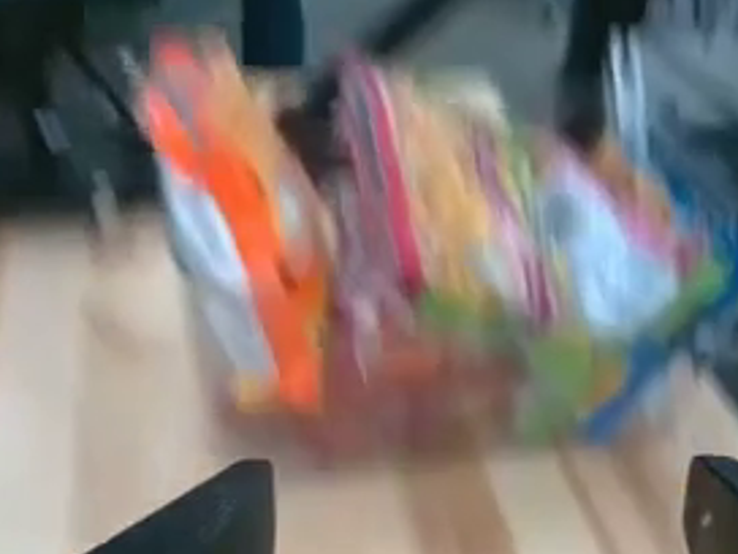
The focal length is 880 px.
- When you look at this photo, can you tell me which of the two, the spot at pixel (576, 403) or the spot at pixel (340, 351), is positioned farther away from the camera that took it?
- The spot at pixel (576, 403).
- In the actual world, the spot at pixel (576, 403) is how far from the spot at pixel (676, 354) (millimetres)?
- 51 millimeters.
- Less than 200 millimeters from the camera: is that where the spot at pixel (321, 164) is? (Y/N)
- N.
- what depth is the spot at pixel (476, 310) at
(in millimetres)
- 338 millimeters.
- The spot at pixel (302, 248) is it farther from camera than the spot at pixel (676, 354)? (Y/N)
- N.
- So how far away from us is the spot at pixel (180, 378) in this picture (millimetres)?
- 433 millimeters.
